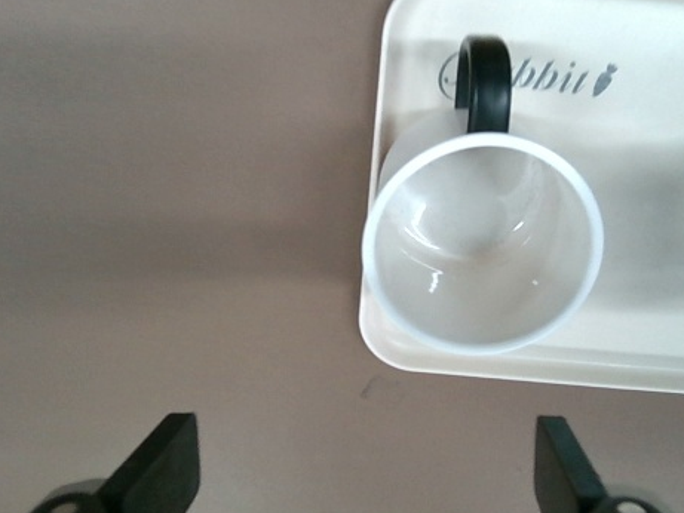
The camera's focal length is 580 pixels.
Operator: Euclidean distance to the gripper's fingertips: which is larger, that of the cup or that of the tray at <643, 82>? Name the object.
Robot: tray
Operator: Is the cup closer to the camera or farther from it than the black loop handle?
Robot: farther
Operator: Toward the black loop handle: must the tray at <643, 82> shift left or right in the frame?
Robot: left
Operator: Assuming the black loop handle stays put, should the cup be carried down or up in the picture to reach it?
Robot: up
